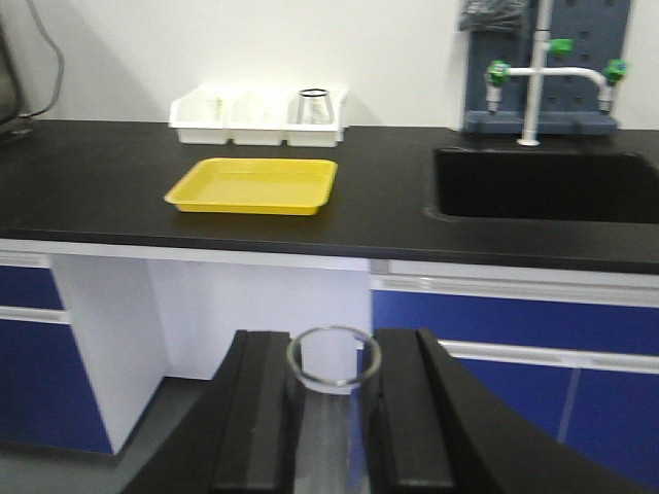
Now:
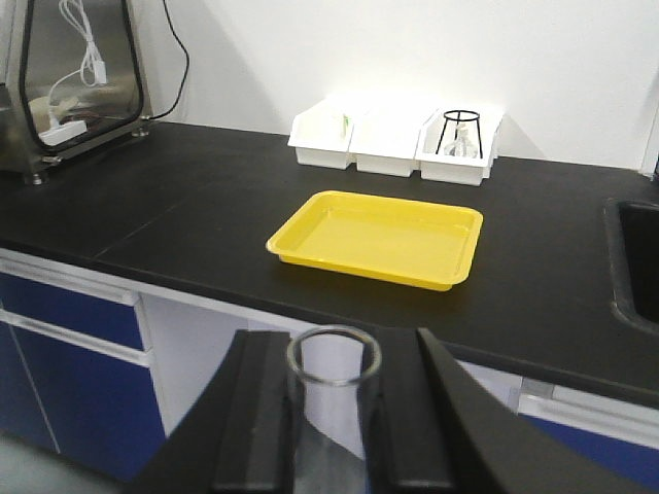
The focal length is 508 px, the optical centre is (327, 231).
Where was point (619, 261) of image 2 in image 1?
[431, 184]
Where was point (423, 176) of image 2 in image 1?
[290, 144]
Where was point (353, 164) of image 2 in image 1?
[230, 139]
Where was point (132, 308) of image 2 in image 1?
[49, 270]
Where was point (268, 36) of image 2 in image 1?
[139, 34]
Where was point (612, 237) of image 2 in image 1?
[427, 170]
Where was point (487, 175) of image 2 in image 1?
[340, 139]
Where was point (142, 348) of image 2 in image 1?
[62, 307]
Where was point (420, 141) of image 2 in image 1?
[284, 115]
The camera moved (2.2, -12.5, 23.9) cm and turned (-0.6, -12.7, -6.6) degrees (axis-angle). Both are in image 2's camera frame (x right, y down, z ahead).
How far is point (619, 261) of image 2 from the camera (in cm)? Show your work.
In image 1: (431, 184)
Lens distortion: small
Without the rotation = (431, 184) rotated by (0.6, 12.7, 6.6) degrees = (562, 195)
Disparity in y = 195 − 261 = -66 px
Pixels from centre = 195 − 231 = -36 px
Depth = (focal length × move down − pixels from centre × move ahead) ÷ disparity = (508 × (-12.5) − (-36) × 23.9) ÷ (-66) = (-6350 − (-860.4)) ÷ (-66) = -5489.6 ÷ (-66) = 83.2 cm
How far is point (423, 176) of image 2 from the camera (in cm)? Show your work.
In image 1: (290, 144)
Lens distortion: small
Without the rotation = (290, 144) rotated by (0.6, 12.7, 6.6) degrees = (414, 140)
Disparity in y = 140 − 176 = -36 px
Pixels from centre = 140 − 231 = -91 px
Depth = (focal length × move down − pixels from centre × move ahead) ÷ disparity = (508 × (-12.5) − (-91) × 23.9) ÷ (-36) = (-6350 − (-2174.9)) ÷ (-36) = -4175.1 ÷ (-36) = 116.0 cm
